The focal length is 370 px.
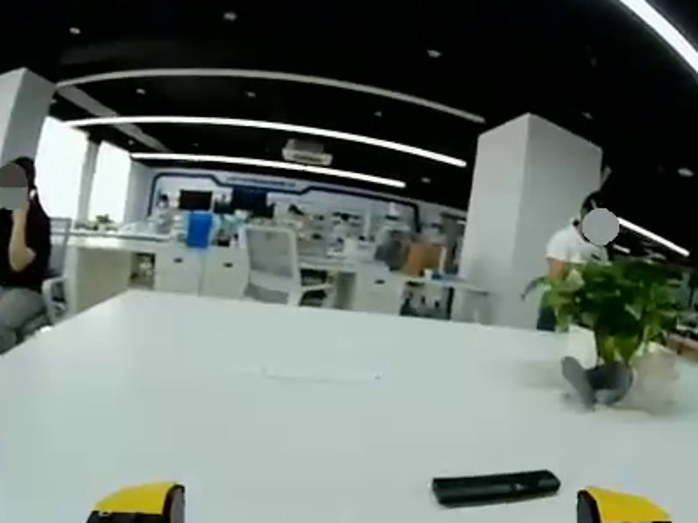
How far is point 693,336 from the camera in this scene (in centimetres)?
123.0

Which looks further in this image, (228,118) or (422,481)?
(228,118)

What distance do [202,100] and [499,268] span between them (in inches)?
150.23

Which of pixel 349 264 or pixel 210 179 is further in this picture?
pixel 210 179

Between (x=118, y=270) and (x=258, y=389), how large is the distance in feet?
9.113

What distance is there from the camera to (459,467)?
1.199 ft

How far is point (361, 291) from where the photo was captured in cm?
291.9

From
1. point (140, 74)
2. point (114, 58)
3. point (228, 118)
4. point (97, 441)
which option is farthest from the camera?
point (228, 118)

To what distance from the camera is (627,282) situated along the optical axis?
620mm

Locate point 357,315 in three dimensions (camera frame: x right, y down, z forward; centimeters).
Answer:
(2.6, 16.4, 111.4)

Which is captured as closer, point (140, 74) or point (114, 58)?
point (114, 58)

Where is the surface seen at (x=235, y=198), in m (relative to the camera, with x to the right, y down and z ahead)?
(-1.573, -0.889, 4.908)

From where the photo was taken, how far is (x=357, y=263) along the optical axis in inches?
123.43

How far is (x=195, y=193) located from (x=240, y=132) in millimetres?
1041

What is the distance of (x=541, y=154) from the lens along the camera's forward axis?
3.023m

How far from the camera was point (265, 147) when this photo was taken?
16.233 feet

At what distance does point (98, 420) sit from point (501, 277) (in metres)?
3.304

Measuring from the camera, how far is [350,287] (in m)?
2.932

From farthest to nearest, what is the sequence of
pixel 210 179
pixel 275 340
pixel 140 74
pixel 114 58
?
pixel 210 179
pixel 140 74
pixel 114 58
pixel 275 340

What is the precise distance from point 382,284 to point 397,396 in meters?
2.380

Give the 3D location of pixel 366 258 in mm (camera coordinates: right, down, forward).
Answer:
(167, -33, 3535)

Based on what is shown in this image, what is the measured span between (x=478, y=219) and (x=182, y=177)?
4003 millimetres

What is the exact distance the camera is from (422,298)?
3511 millimetres
